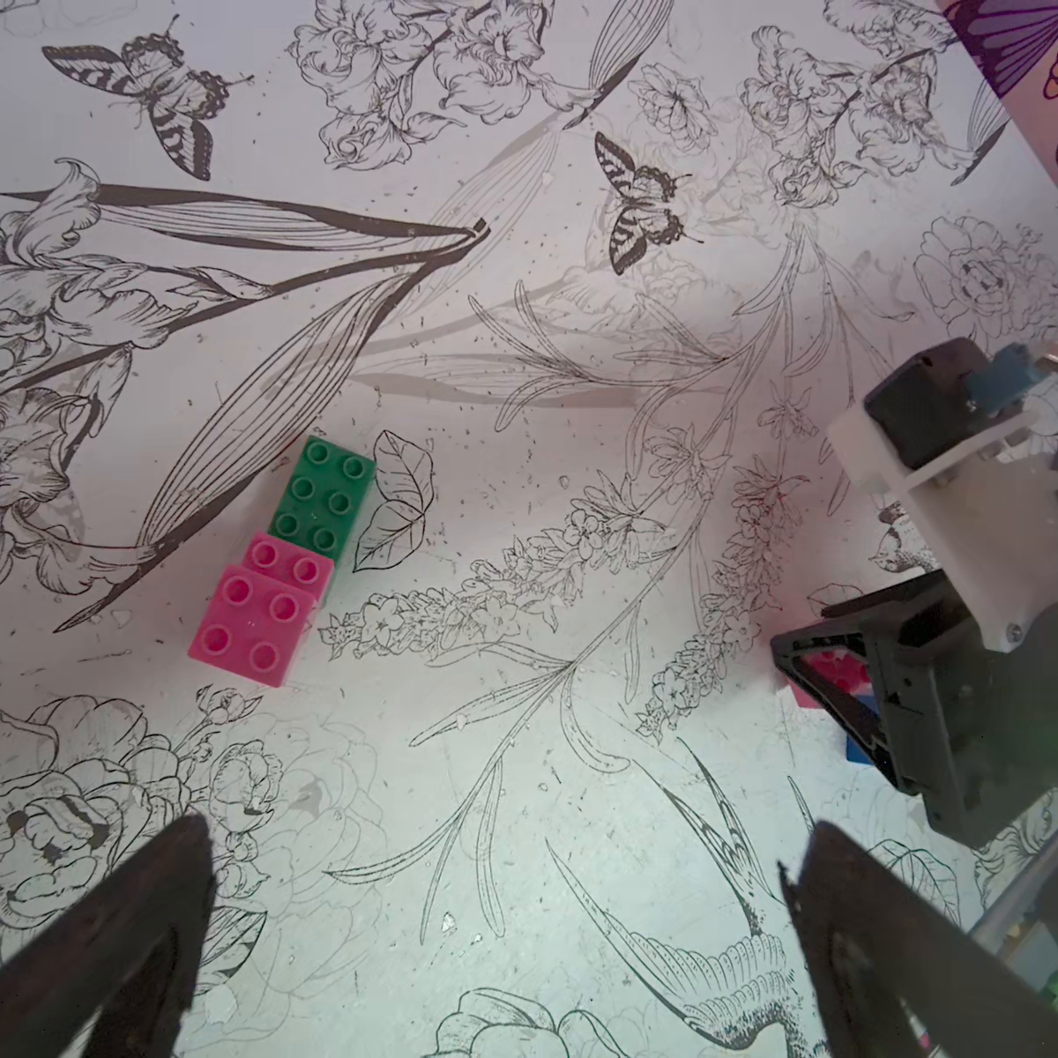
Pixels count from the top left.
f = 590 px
Q: To grasp the pink brick near column 249, row 633, what opening width is needed?
A: I'd put it at 3.2 cm.
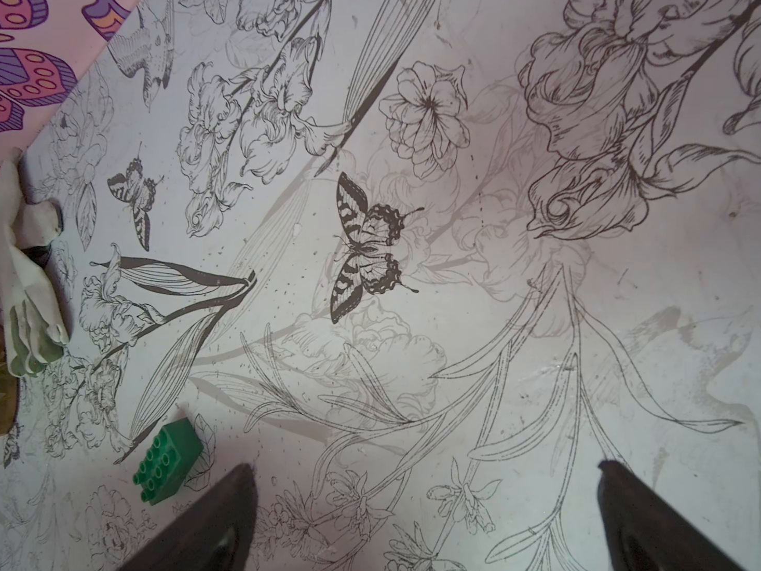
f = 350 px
Q: To grasp the green brick, what opening width is needed?
A: I'd put it at 3.6 cm.
